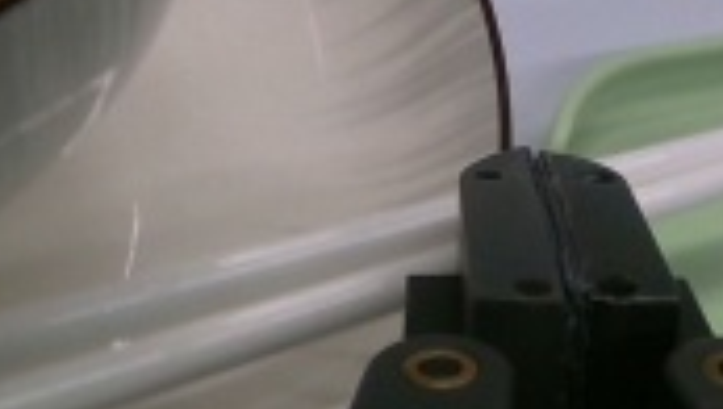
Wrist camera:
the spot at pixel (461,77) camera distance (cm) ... 13.3
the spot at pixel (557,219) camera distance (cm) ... 9.3
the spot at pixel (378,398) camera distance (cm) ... 6.8
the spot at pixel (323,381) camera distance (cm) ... 11.9
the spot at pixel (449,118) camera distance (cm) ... 13.3
